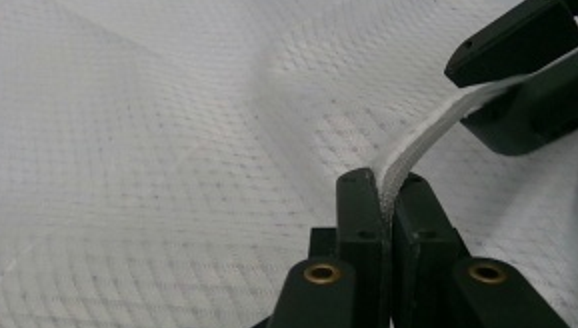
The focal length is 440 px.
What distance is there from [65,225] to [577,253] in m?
0.189

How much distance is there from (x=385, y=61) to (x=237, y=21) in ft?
0.296

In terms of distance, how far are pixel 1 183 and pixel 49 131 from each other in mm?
31

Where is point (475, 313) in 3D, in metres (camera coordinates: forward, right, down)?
(0.060, 0.027, 0.022)

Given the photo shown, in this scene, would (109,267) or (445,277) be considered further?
(109,267)

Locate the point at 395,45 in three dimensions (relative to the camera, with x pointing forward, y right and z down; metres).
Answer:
(0.222, 0.055, -0.061)

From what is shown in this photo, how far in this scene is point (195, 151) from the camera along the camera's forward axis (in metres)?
0.193

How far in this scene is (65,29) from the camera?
267 millimetres

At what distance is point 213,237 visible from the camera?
0.538 feet

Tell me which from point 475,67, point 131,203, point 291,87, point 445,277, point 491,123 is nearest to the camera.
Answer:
point 445,277

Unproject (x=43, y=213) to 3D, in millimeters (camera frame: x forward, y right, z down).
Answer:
(182, -97, 20)

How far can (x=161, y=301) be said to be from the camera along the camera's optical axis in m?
0.151

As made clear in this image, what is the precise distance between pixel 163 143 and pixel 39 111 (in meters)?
0.072

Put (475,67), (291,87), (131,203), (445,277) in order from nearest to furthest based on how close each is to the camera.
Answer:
(445,277) < (475,67) < (131,203) < (291,87)

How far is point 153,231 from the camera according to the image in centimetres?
16.9

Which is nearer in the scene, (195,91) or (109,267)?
(109,267)

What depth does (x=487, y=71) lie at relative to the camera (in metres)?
0.149

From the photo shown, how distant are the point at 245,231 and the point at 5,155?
121 mm

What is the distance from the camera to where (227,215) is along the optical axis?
6.67 inches

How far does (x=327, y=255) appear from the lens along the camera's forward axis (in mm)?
85

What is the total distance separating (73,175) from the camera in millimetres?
193

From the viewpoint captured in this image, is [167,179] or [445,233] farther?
[167,179]
